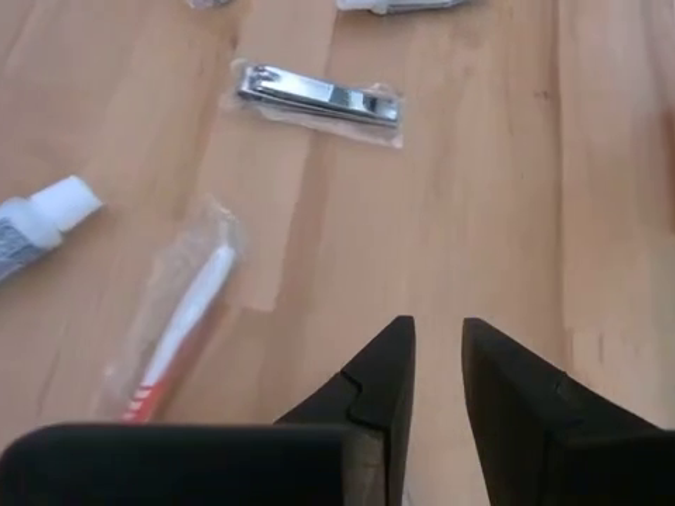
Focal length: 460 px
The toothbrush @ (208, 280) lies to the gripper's left.
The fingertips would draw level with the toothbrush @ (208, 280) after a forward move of 7.5 centimetres.
